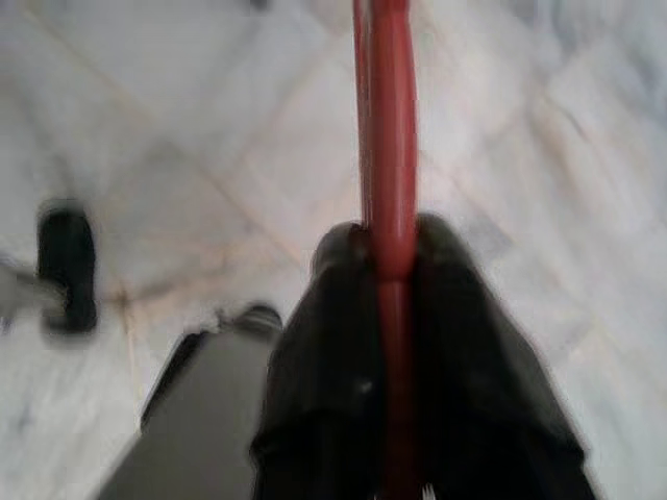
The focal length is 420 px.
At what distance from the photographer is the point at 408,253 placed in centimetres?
7.4

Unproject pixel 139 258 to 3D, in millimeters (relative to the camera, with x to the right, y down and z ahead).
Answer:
(-281, 19, 608)

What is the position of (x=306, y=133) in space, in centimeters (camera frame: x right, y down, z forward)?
(-4.1, -16.6, 63.1)

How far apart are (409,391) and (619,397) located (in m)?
0.776

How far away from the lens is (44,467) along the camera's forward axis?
0.591 metres

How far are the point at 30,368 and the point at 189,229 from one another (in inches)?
11.47

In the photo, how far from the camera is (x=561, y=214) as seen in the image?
0.668 meters

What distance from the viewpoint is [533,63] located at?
67.0cm

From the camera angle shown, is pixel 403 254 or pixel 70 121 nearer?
pixel 403 254

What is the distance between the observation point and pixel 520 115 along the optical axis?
0.666m

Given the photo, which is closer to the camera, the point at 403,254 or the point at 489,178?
the point at 403,254

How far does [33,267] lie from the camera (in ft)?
1.963

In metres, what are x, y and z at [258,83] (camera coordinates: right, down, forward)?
(-0.112, -0.240, 0.629)

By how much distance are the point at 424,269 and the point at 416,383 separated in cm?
1.9

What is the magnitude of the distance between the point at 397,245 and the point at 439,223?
14mm

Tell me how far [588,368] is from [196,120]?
71.2 centimetres

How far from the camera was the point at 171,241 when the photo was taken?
2.009ft

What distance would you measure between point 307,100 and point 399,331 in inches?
24.08

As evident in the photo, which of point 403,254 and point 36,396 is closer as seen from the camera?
point 403,254

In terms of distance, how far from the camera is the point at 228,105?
0.625 metres

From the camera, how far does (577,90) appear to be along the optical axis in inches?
26.62
